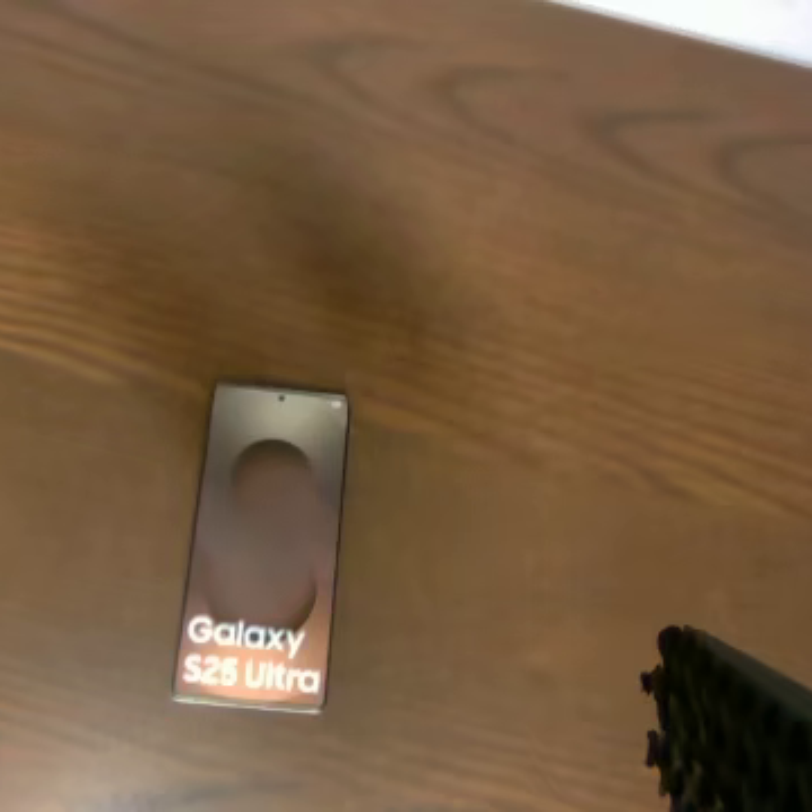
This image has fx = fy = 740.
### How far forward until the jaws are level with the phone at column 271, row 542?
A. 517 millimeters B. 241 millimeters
B

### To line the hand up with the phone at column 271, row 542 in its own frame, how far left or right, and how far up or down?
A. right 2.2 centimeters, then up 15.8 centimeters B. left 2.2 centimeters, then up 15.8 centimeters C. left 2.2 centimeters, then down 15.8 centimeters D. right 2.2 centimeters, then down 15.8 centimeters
C

